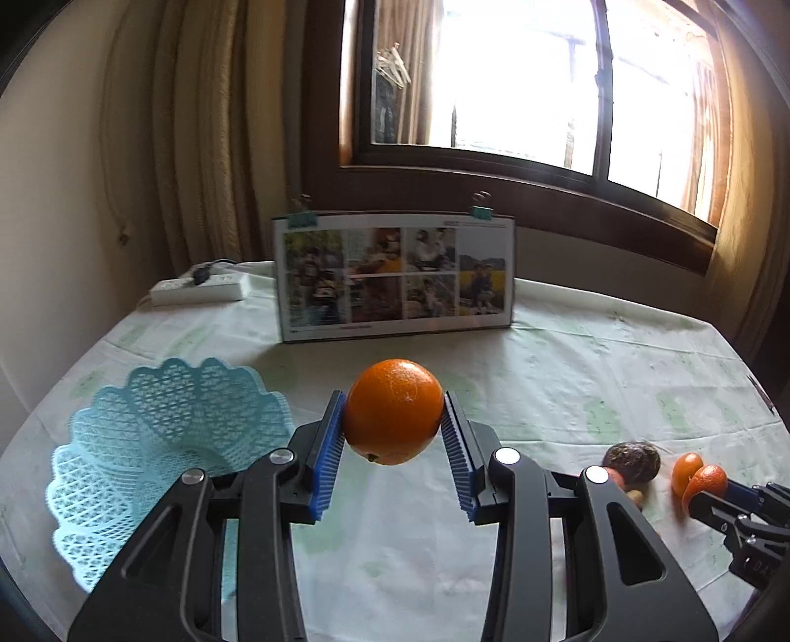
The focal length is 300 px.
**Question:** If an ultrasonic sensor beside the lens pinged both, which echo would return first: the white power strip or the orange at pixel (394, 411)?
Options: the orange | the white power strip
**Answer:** the orange

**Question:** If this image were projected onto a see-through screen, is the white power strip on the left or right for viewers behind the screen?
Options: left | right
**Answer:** right

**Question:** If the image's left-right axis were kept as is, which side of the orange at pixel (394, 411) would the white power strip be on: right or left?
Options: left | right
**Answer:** left

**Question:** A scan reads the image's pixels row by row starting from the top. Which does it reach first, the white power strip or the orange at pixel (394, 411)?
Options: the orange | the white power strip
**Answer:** the white power strip

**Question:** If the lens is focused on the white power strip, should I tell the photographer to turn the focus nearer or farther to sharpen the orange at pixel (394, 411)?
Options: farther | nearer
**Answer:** nearer

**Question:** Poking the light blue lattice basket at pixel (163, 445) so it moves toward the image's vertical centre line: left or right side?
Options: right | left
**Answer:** left

